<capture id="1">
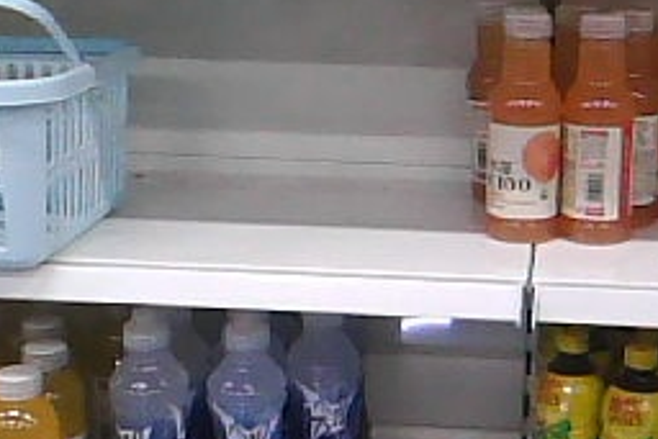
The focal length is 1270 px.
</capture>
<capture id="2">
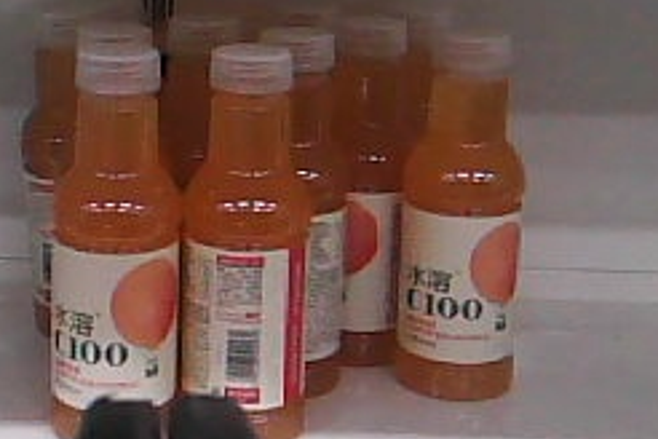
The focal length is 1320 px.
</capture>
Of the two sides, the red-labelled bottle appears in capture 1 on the right.
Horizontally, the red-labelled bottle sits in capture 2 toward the right.
